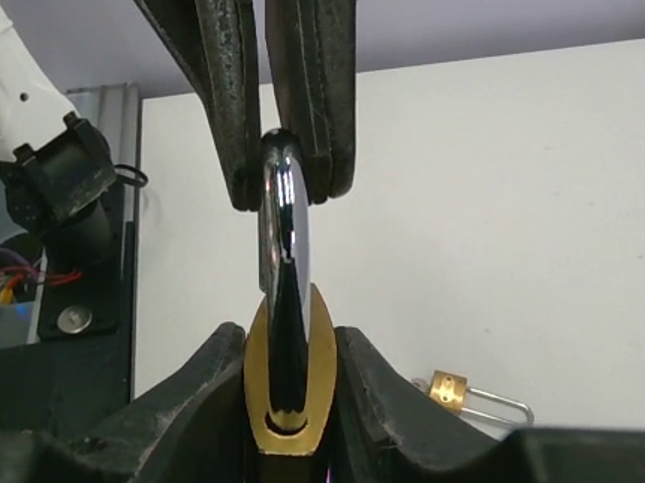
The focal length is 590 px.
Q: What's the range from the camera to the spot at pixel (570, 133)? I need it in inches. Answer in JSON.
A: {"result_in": 27.1}
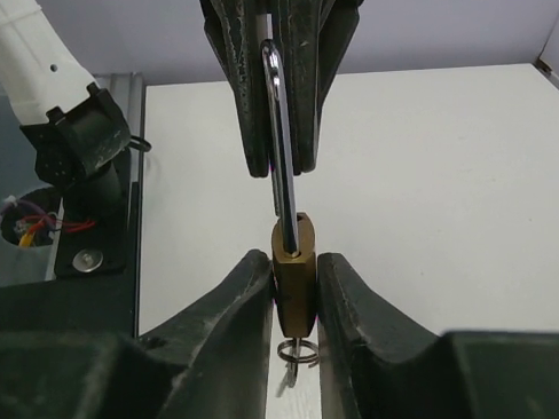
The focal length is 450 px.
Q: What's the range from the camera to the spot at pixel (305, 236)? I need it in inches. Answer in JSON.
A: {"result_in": 4.6}
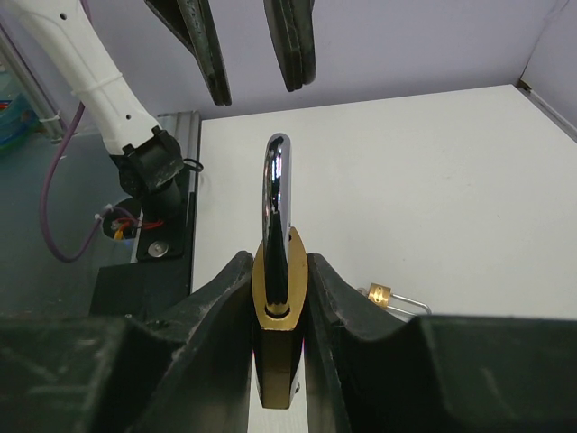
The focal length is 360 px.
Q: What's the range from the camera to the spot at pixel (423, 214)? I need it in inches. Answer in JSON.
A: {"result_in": 21.9}
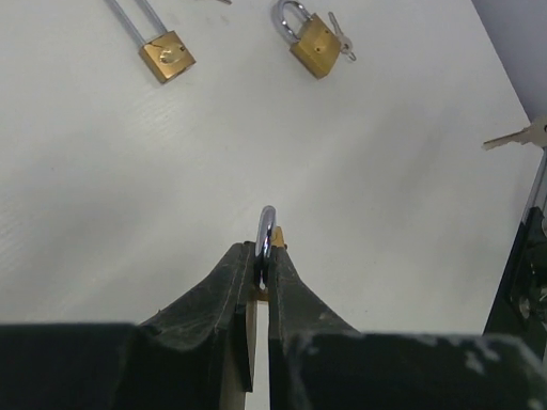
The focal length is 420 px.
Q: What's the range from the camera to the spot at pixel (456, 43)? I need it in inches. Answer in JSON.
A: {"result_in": 22.8}
